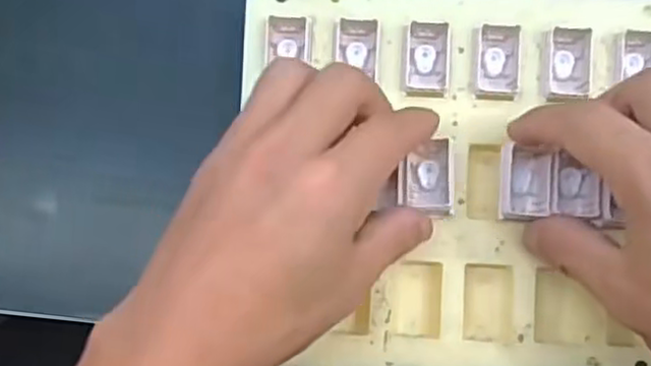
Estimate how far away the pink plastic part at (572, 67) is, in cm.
31.7
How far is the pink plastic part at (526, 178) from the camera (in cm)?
30.4
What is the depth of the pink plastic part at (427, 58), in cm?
31.8
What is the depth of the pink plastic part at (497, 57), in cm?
31.8
